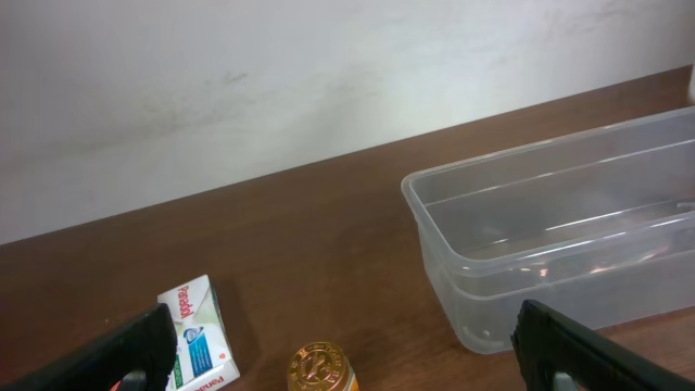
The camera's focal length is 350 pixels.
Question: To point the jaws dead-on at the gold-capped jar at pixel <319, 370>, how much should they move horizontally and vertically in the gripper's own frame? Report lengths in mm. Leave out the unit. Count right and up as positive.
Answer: (-17, -121)

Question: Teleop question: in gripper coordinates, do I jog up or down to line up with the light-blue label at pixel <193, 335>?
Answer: down

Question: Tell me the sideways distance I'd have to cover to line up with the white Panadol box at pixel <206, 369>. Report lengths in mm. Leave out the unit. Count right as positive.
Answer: -107

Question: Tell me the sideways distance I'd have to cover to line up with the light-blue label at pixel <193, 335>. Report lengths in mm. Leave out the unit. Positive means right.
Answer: -129

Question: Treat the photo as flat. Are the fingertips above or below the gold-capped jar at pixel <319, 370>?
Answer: above

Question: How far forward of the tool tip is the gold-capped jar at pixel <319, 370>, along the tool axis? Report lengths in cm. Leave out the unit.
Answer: 7.8

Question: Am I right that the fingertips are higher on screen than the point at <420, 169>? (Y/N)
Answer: N

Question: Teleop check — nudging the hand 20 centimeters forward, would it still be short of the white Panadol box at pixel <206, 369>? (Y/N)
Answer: N

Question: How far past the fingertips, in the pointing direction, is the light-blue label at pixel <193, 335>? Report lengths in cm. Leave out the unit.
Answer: 14.1

